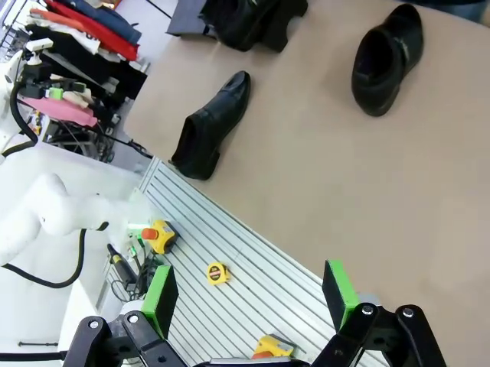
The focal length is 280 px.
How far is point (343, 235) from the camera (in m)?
0.441
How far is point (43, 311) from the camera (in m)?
1.779
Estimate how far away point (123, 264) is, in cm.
93.4
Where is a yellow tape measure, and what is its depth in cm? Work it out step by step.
Position in the image: (217, 272)
Opposite edges: (215, 262), (220, 284)
Size in the image = √((220 - 215)² + (284 - 262)²) = 23 px
Real size ≈ 5.9 cm
Depth = focal length × real size / size in the image = 280 × 5.9 / 23 = 71.8 cm
